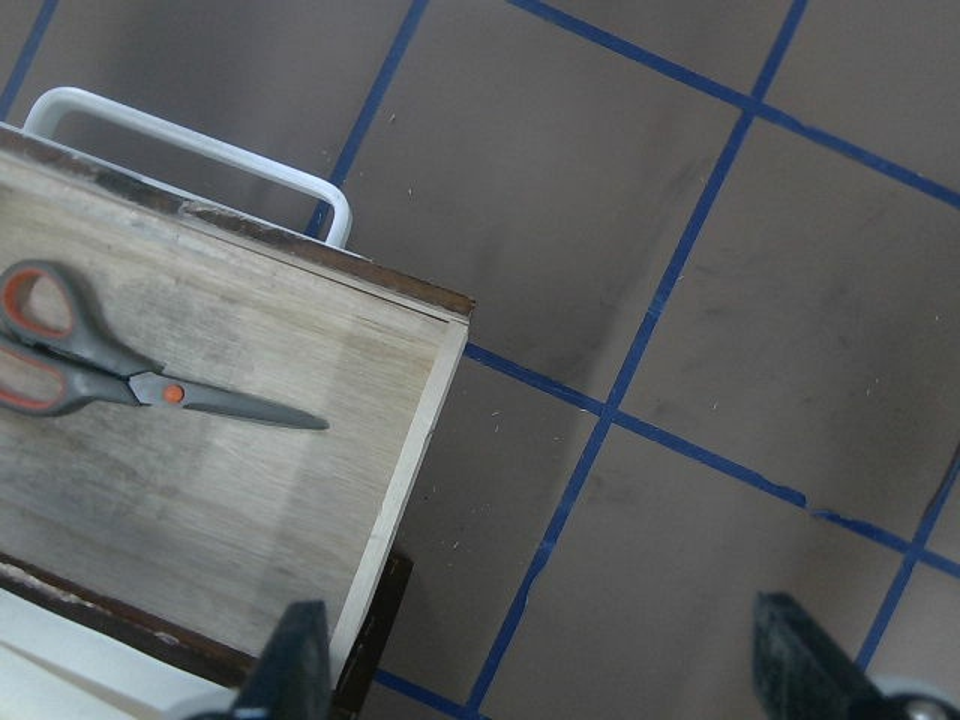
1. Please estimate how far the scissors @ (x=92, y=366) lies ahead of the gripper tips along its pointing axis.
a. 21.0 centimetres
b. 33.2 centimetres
a
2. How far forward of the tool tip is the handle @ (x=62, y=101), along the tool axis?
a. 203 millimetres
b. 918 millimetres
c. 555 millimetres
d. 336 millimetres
a
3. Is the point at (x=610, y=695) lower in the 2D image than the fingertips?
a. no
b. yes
b
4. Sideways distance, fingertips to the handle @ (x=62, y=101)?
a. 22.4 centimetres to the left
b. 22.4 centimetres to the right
a
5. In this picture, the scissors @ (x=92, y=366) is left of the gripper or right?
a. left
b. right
a
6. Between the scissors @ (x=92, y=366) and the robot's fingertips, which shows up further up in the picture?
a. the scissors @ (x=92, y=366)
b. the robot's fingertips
a
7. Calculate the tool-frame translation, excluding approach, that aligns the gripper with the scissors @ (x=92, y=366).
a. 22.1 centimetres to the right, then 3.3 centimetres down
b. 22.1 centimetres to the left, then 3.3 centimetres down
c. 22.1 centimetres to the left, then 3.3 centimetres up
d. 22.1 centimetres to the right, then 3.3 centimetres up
c
